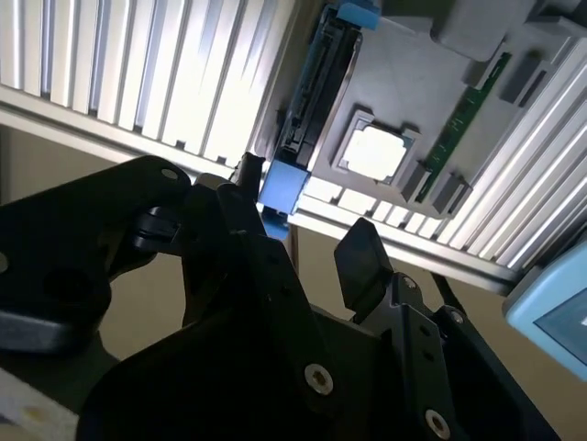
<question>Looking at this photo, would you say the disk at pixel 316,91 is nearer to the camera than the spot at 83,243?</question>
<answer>No.</answer>
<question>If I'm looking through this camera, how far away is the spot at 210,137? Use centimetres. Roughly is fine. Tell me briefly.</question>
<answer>Roughly 34 cm from the viewpoint.</answer>
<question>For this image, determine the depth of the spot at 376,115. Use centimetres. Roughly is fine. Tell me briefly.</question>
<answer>32 cm, roughly.</answer>
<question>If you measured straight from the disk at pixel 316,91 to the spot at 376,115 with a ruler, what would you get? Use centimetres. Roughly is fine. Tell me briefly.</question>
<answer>About 17 cm, straight-line.</answer>
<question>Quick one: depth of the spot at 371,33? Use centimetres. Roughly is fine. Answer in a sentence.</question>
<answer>The spot at 371,33 sits about 28 cm away.</answer>
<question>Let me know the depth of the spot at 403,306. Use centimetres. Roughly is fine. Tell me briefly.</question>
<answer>Estimated at 10 cm.</answer>
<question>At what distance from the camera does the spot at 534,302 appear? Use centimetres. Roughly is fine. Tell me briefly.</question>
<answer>About 38 cm.</answer>
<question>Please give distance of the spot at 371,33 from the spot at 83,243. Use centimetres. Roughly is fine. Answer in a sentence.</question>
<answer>My estimate is 28 cm.</answer>
